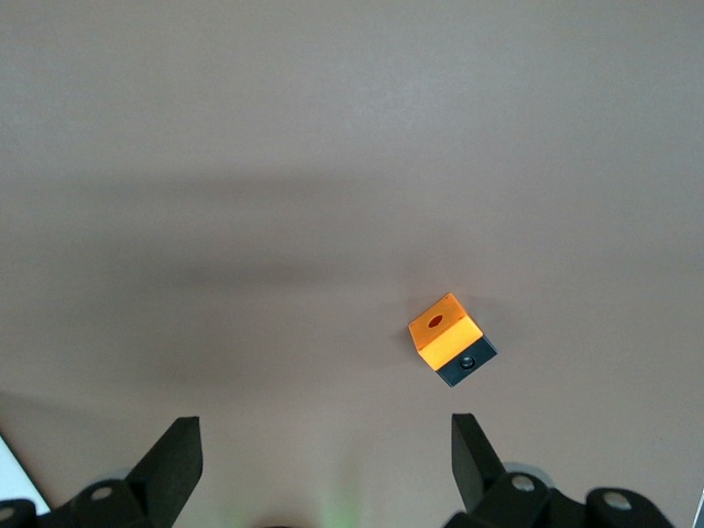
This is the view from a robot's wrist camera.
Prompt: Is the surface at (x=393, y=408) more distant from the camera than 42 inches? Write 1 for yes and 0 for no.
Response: 0

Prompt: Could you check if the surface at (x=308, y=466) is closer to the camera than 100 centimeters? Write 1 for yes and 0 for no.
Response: 1

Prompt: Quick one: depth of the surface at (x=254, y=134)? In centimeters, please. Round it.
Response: 48 centimeters.

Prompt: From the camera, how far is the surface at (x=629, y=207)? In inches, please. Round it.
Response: 21 inches.

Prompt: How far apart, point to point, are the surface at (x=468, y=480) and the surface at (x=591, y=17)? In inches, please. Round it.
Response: 20 inches.

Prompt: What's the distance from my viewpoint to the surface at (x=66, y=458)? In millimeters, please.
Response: 603 millimeters.

